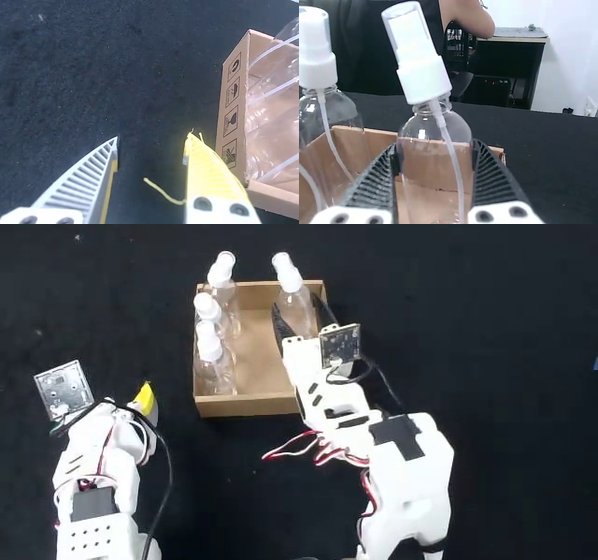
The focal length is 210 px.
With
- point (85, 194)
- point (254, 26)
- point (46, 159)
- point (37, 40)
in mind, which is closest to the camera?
point (85, 194)

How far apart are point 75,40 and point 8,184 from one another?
150mm

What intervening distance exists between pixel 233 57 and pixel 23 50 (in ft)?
0.702

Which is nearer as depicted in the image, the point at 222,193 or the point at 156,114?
the point at 222,193

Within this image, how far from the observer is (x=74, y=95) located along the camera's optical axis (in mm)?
201

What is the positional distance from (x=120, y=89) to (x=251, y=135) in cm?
13.8

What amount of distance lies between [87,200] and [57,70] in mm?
159

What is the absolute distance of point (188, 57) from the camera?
0.247m

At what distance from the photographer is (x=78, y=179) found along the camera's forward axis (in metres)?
0.092

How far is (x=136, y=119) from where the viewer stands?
201mm

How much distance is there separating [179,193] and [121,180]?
0.050 meters

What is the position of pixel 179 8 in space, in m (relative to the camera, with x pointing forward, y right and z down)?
(0.284, 0.047, -0.135)

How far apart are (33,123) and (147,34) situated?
0.156m

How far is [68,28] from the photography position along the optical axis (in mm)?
235

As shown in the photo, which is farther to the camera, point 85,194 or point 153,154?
point 153,154

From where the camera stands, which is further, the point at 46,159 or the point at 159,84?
the point at 159,84

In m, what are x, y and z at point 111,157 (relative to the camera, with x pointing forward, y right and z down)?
(0.111, -0.017, 0.025)

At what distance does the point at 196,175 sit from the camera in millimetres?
102

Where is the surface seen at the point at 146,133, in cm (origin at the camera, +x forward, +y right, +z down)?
(19.6, 0.2, 2.2)

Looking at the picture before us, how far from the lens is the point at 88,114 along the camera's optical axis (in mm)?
195

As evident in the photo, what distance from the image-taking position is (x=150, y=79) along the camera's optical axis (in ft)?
0.735

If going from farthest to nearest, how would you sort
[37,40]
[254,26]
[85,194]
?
[254,26]
[37,40]
[85,194]

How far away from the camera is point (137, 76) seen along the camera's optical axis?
22.3cm
